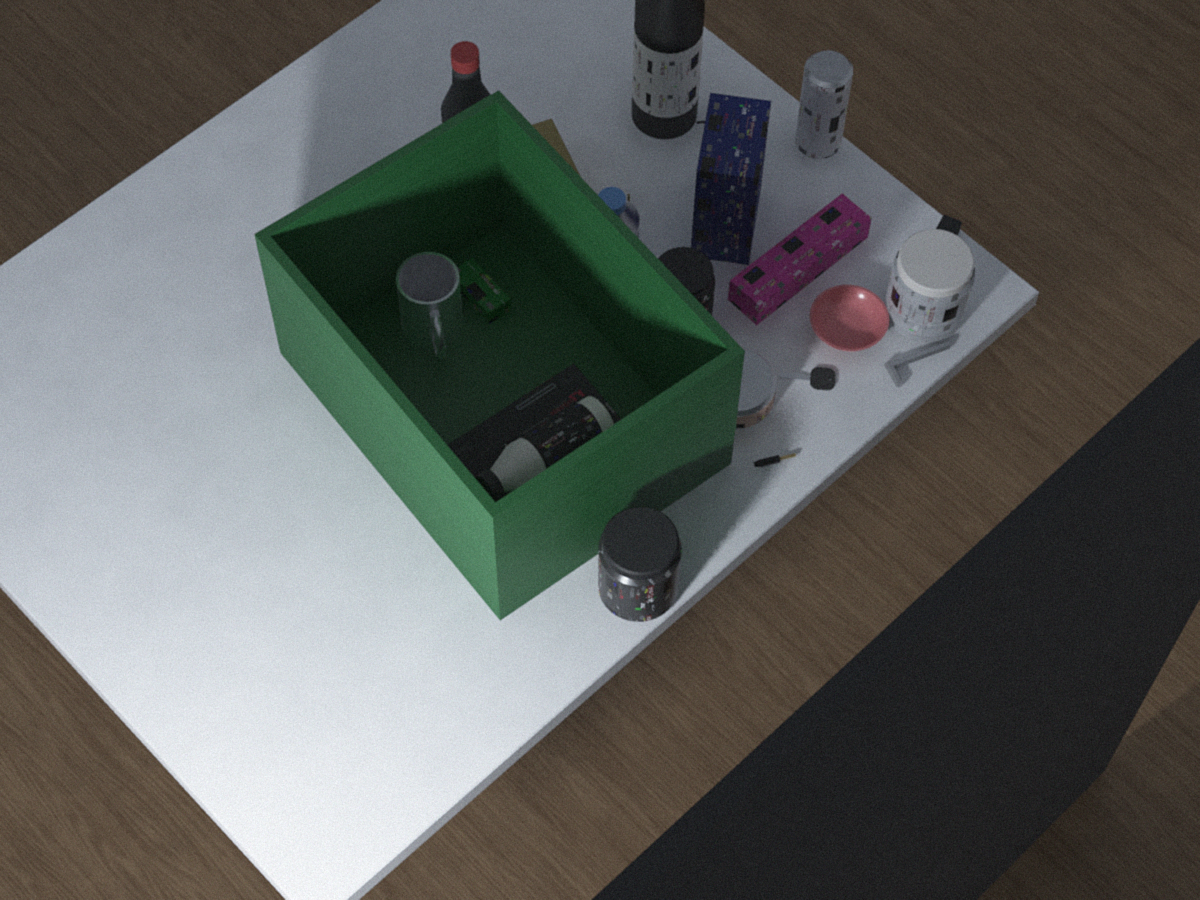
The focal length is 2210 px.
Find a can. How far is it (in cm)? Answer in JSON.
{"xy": [823, 104], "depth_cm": 242.5}
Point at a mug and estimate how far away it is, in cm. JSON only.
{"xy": [430, 301], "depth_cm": 240.5}
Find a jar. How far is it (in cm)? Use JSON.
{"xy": [930, 285], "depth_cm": 231.0}
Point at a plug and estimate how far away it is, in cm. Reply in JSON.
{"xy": [772, 460], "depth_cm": 230.9}
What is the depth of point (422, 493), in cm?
220.0
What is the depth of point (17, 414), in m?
2.338
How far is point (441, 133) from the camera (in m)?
2.252
